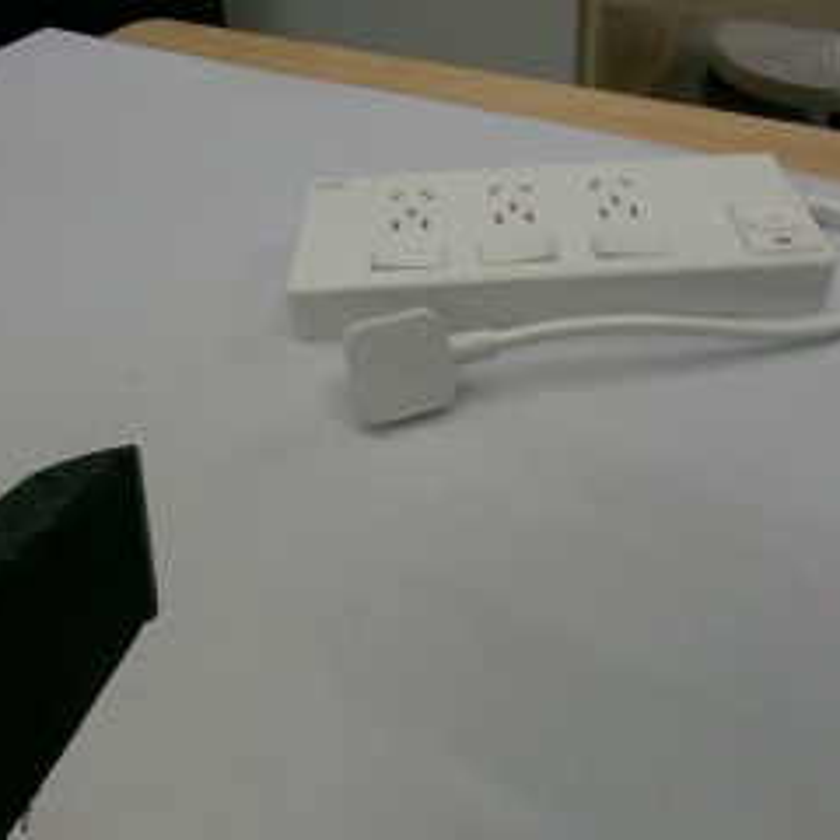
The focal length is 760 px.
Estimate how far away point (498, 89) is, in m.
0.523
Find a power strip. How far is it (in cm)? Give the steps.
Location: (680, 236)
Opposite edges: (297, 257), (821, 232)
Size in the image = sqrt((821 - 297)^2 + (257 - 232)^2) = 525 px
Real size ≈ 21.0 cm
Depth = focal length * real size / size in the image = 760 * 21.0 / 525 = 30.4 cm
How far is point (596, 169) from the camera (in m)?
0.345
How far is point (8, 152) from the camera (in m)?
0.462
